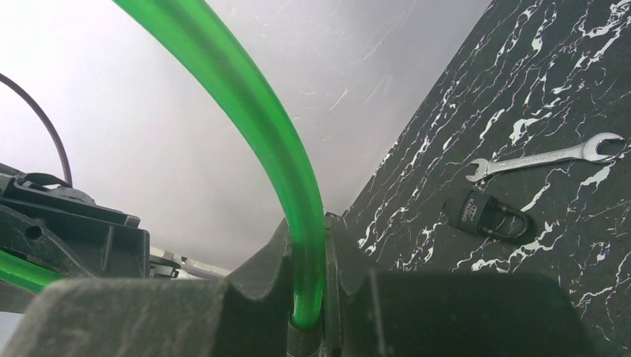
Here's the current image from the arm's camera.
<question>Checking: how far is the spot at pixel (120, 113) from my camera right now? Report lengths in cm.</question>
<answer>Estimated at 65.0 centimeters.</answer>
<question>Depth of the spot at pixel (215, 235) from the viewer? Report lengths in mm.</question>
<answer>830 millimeters, roughly.</answer>
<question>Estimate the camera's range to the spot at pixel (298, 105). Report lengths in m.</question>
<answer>0.698 meters, roughly.</answer>
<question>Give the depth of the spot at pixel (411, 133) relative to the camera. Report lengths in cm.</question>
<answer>Maybe 66.4 centimeters.</answer>
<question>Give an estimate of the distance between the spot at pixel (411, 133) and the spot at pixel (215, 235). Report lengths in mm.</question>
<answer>They're about 539 millimeters apart.</answer>
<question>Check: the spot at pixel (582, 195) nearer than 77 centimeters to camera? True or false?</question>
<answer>true</answer>
